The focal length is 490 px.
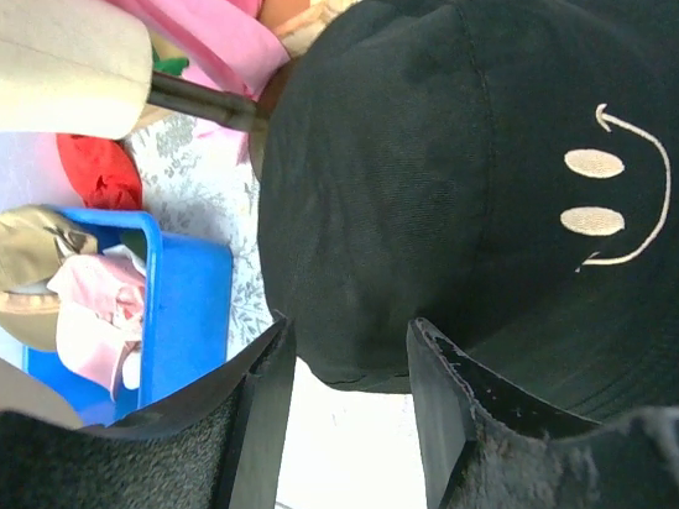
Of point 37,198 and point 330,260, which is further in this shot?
point 37,198

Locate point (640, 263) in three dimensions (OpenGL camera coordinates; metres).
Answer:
(0.095, -0.003, -0.149)

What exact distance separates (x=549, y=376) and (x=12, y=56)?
316 mm

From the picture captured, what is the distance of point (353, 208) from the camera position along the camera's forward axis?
0.560ft

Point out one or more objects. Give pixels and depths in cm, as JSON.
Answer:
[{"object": "dark hat", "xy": [449, 142], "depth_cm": 13.9}]

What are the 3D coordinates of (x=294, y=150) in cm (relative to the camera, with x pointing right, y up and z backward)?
(-1.9, 4.5, -21.0)

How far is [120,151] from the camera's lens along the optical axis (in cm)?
79.9

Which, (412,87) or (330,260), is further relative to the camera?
(330,260)

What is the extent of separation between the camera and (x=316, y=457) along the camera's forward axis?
520 mm

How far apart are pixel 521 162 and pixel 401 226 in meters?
0.040

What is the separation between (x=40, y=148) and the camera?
0.830 m

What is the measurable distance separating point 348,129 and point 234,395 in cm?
11.0

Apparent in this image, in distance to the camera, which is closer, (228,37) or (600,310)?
(600,310)

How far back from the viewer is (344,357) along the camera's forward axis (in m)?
0.179

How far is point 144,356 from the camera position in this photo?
515mm

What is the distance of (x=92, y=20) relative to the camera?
320 millimetres

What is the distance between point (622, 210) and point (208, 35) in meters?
0.391

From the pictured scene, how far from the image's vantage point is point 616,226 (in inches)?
5.47
